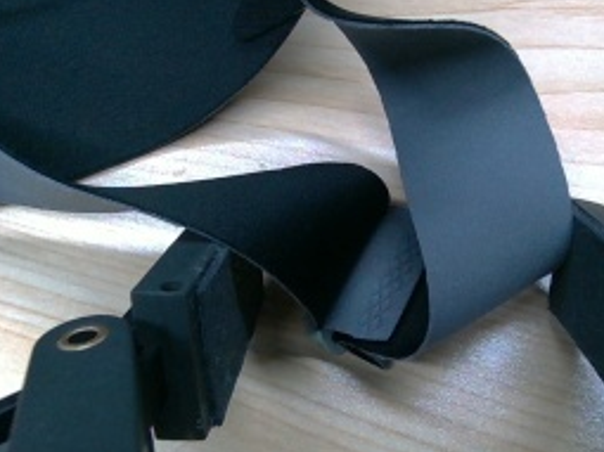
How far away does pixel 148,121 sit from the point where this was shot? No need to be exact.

14cm

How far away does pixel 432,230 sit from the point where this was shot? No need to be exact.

8cm

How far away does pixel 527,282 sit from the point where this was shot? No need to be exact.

8cm

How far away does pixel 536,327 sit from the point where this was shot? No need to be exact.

10cm

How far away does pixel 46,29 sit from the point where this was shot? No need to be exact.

16cm

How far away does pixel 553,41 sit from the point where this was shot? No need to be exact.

14cm

